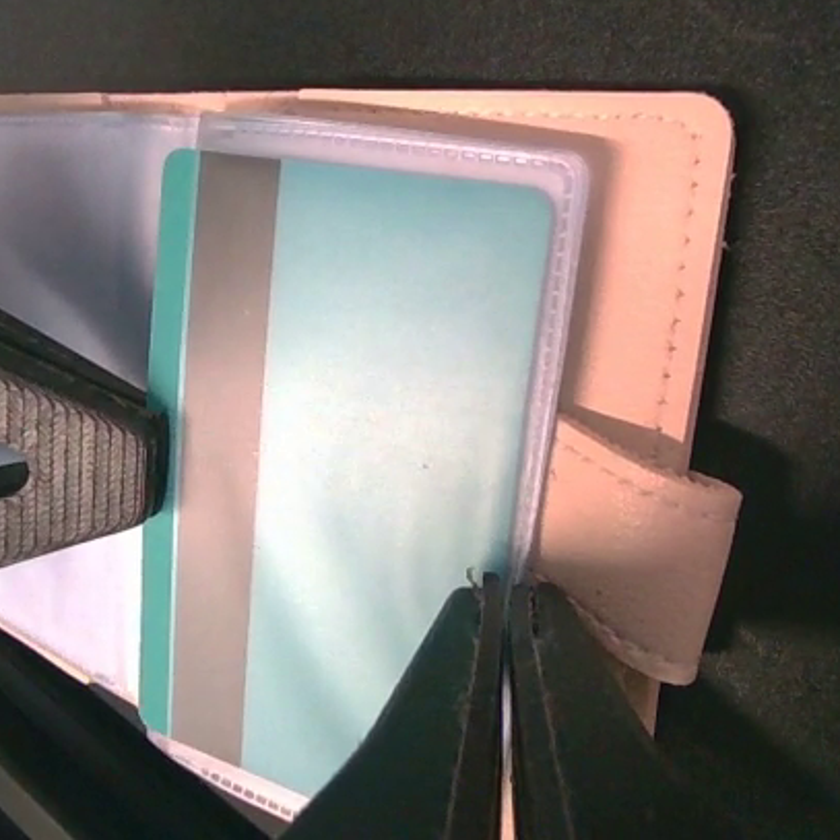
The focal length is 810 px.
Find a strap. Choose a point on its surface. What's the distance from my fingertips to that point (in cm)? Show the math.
Where the fingertips would meet: pixel (506, 628), depth ≈ 9.6 cm
Strap: pixel (647, 541), depth ≈ 8.8 cm
Forward = object depth - fingertip depth = 8.8 - 9.6 = -0.8 cm
Right of the fingertips ≈ 1.5 cm
Down from the fingertips ≈ -1.2 cm
Straight-line distance = √(forward² + right² + down²) = √((-0.8)² + 1.5² + (-1.2)²) = 2.1 cm
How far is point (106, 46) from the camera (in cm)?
14.4
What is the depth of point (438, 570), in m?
0.10
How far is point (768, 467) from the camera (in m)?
0.09
